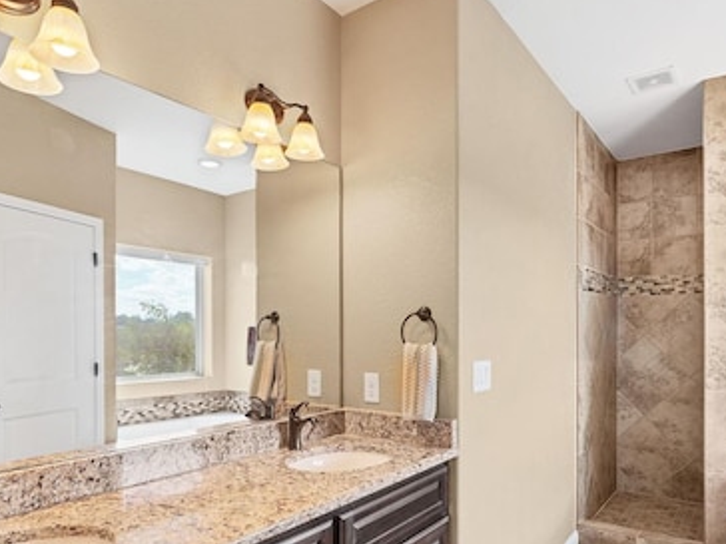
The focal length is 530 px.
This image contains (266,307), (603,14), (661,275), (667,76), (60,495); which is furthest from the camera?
(661,275)

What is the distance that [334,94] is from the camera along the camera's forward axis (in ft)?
8.07

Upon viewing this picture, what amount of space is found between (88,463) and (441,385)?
1219 mm

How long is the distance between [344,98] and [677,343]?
10.0 feet

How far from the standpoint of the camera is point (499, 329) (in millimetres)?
2337

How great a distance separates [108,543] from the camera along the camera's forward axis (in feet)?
3.70

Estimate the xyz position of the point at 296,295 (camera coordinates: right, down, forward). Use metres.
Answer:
(-0.28, 0.11, 2.23)

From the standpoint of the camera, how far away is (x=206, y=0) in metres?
1.95

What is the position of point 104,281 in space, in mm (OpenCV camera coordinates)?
(-749, 37, 1562)

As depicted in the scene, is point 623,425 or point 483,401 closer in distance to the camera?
point 483,401

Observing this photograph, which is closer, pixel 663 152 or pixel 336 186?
pixel 336 186

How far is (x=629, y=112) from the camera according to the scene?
3480 millimetres

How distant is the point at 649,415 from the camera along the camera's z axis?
3.90 metres

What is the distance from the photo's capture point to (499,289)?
2.36 m

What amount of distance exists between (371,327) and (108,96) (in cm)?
123

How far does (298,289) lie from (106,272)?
0.82m

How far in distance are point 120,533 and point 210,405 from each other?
683mm

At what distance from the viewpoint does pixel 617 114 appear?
3.51 meters

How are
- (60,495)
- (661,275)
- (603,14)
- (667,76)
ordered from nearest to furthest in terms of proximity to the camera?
(60,495), (603,14), (667,76), (661,275)

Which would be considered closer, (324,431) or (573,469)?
(324,431)

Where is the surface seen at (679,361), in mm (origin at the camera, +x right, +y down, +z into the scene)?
(2331, 673, 3807)

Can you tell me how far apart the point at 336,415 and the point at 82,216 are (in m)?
1.22
